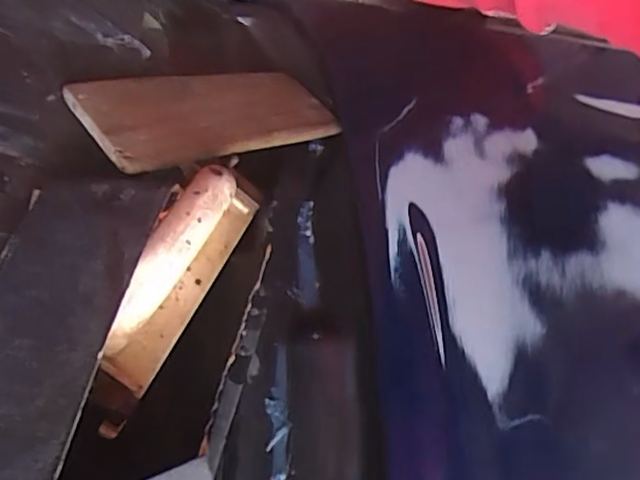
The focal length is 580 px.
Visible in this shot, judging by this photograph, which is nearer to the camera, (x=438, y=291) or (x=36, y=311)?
(x=36, y=311)

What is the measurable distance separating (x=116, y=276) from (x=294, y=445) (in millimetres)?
180

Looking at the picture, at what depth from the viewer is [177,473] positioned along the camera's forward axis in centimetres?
26.3

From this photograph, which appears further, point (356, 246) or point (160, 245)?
point (356, 246)

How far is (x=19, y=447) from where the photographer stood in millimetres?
263

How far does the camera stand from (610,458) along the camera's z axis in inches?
15.50

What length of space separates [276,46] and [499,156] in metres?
0.239

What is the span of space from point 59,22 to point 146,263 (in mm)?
235

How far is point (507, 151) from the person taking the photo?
51.7 cm

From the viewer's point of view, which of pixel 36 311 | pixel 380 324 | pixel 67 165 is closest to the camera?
pixel 36 311

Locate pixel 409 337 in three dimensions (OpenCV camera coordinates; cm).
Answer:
(6.3, 6.9, 41.7)

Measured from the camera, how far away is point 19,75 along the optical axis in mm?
396

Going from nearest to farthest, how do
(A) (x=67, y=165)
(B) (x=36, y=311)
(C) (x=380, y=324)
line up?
1. (B) (x=36, y=311)
2. (A) (x=67, y=165)
3. (C) (x=380, y=324)

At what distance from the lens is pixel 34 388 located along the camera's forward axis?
282 mm

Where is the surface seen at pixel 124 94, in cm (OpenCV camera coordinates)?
(-14.5, -10.8, 42.8)

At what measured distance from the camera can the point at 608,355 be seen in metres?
0.431

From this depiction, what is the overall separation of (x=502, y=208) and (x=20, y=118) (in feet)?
1.205

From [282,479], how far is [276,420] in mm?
39

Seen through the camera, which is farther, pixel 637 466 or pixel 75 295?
pixel 637 466

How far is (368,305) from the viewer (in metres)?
0.435

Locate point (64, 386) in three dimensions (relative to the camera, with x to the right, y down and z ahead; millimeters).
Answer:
(-124, 71, 279)

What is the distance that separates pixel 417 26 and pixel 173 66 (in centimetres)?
29.3

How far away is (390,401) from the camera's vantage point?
0.397 m
